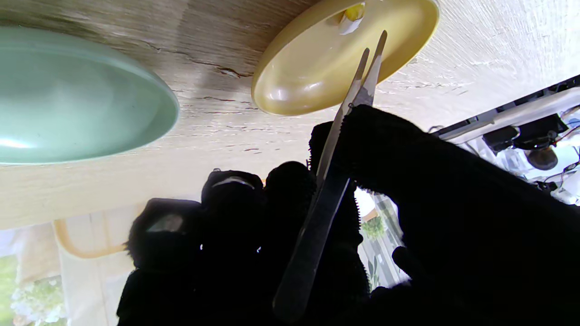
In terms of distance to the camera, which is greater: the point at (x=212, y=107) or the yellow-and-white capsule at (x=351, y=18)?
the point at (x=212, y=107)

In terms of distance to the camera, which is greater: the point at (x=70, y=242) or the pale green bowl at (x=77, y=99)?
the point at (x=70, y=242)

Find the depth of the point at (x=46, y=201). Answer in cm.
I'd estimate 26.0 centimeters.

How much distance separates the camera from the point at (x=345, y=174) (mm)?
Around 87 millimeters.

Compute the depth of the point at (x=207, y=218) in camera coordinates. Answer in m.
The point at (x=207, y=218) sits about 0.084 meters away.

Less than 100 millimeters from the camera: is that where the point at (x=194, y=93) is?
No.

